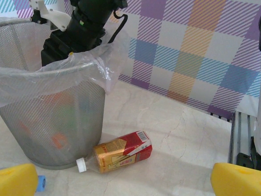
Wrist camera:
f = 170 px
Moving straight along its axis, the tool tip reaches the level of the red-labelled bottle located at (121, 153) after 245 millimeters.
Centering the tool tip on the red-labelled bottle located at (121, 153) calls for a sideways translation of 3 millimeters to the left.
